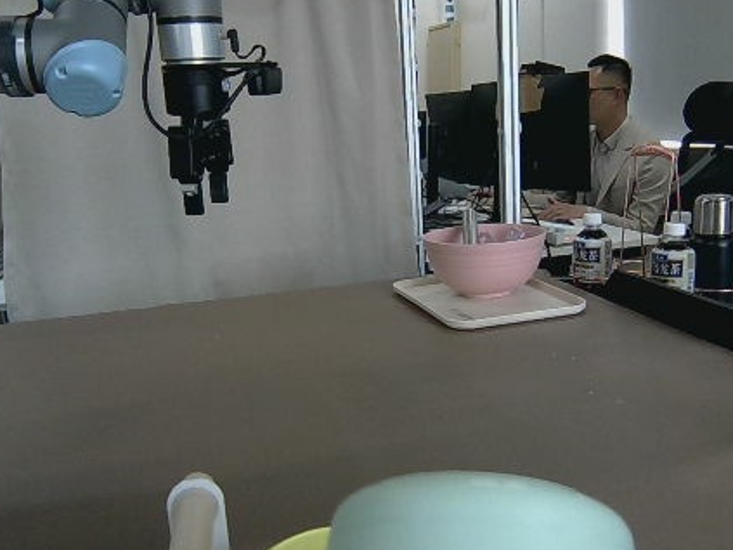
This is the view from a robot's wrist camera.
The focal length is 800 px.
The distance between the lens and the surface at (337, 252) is 202 centimetres.
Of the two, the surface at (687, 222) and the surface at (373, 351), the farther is the surface at (687, 222).
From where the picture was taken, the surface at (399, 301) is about 129 centimetres away.
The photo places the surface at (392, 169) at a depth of 203 centimetres.
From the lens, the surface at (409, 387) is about 89 centimetres away.
